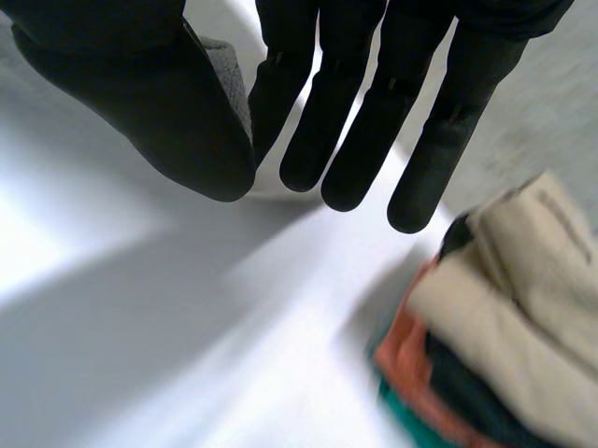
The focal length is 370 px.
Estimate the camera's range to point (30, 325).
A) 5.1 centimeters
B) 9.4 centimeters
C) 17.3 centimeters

C

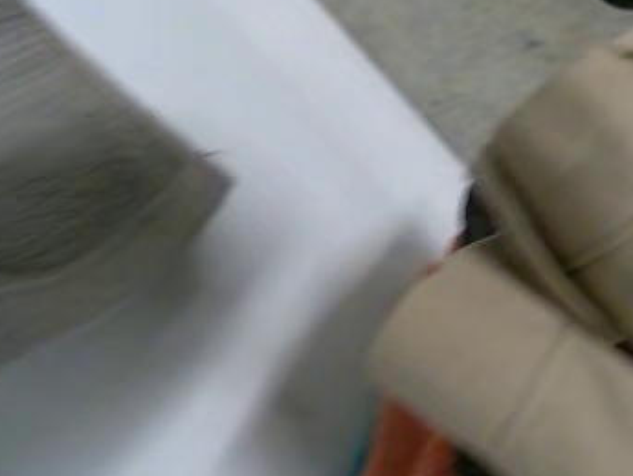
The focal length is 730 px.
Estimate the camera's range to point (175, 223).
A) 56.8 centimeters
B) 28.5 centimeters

B

